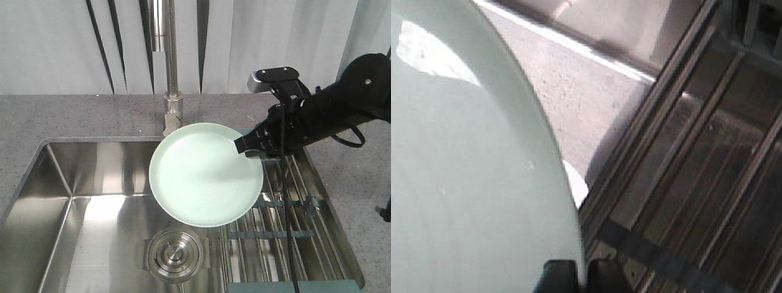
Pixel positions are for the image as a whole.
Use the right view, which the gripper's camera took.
Distance from camera: which is greater, the point at (x=611, y=57) or the point at (x=486, y=256)?
A) the point at (x=611, y=57) B) the point at (x=486, y=256)
A
Can you tell if the point at (x=539, y=284) is closer to the camera than the point at (x=409, y=230)?
A) No B) Yes
B
quick q: the point at (x=729, y=67) under 10 centimeters from the cam?
A) Yes B) No
B
Camera distance of the point at (x=475, y=52)?
A) 8 centimeters B) 14 centimeters C) 39 centimeters D) 23 centimeters
B
Compute the depth of the point at (x=519, y=72) in camera coordinates.
A) 13 centimeters B) 23 centimeters
A
Distance between the point at (x=409, y=230) and the point at (x=729, y=67) please
A) 37 centimeters B) 22 centimeters C) 64 centimeters
B
